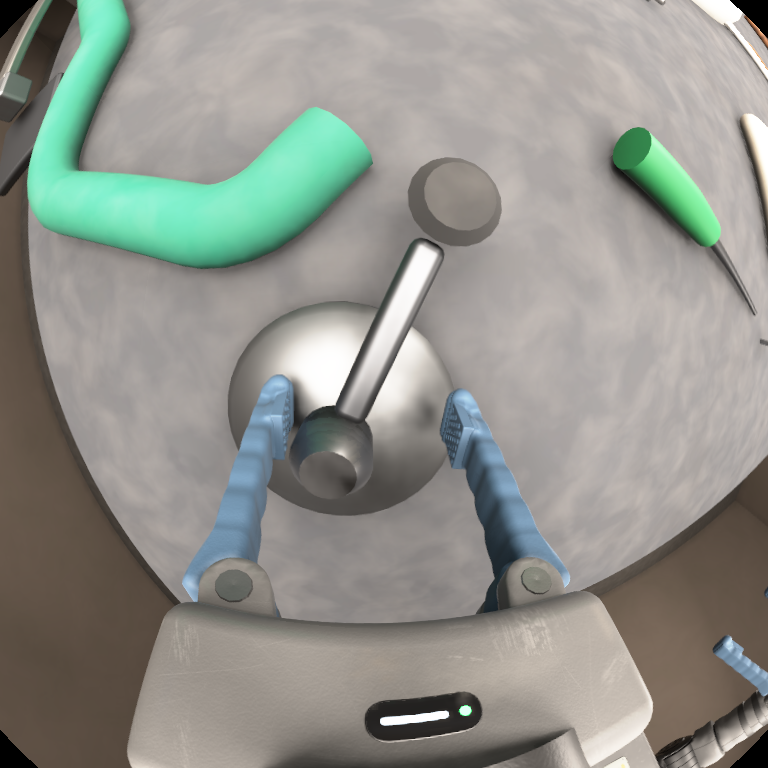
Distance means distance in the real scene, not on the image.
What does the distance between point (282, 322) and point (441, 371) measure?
0.328ft

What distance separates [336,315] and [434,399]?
7.7 cm

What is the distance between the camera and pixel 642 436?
0.233 meters

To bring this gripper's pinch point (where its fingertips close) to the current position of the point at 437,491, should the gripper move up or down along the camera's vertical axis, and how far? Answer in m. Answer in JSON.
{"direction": "down", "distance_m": 0.071}

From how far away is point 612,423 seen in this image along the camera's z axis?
8.87 inches

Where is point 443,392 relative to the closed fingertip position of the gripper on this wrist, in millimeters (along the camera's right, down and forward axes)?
(45, -9, 13)

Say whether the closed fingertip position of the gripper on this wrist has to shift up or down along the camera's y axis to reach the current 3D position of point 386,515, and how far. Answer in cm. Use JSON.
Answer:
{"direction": "down", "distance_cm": 9.3}

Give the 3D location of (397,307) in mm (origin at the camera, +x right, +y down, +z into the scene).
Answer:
(6, -35, 140)

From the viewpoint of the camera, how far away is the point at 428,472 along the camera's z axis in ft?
0.674

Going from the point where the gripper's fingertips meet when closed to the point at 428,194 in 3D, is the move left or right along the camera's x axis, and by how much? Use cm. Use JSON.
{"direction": "right", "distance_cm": 2.6}

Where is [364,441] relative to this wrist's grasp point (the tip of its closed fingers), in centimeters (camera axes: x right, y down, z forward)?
(-0.1, 1.4, -2.5)

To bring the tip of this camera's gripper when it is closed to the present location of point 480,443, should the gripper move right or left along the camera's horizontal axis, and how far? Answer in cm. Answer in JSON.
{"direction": "right", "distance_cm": 5.2}

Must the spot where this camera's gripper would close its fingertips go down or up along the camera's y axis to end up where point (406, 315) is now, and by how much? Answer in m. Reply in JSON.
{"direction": "up", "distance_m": 0.046}

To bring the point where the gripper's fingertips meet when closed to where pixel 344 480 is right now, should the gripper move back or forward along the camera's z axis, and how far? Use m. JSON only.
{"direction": "back", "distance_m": 0.033}

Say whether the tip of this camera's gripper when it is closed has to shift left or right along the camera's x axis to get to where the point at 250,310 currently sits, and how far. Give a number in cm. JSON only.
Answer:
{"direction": "left", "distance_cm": 7.9}

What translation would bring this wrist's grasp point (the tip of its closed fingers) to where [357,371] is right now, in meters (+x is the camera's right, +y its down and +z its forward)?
(-0.005, -0.020, -0.027)

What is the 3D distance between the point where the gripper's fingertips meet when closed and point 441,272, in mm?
96

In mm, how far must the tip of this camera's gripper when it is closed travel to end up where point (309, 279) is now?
88

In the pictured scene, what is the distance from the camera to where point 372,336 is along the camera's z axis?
14.5 cm

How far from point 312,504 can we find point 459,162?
8.82 inches
